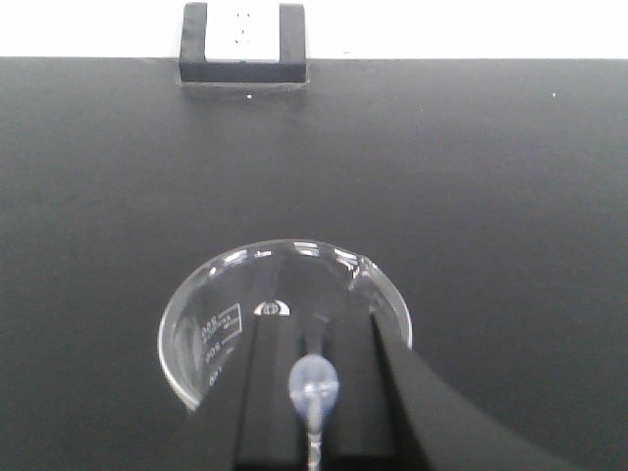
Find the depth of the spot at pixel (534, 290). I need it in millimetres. 298 mm
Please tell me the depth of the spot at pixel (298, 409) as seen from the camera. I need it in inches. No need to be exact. 3 in
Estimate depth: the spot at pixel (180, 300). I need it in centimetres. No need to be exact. 15 cm
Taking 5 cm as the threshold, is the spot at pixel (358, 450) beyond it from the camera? yes
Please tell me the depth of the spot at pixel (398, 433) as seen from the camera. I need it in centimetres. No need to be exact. 8 cm
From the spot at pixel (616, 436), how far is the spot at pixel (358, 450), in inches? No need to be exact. 8 in
